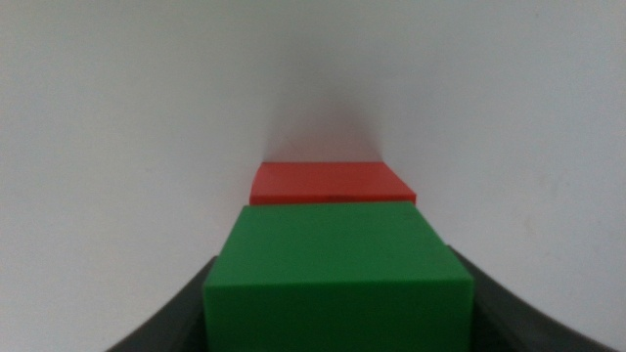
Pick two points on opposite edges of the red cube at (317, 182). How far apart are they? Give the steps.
Actual size: about 5.0 cm
Edges: (252, 183), (402, 181)
Apparent size = sqrt((402 - 252)^2 + (183 - 181)^2) = 150 px
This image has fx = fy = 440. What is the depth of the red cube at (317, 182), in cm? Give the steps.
Depth = focal length * actual size / apparent size = 440 * 5.0 / 150 = 14.7 cm
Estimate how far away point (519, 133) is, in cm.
17.3
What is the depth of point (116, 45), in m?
0.160
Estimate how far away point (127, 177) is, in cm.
16.9
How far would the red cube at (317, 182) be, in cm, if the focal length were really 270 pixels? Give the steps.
Depth = focal length * actual size / apparent size = 270 * 5.0 / 150 = 9.0 cm
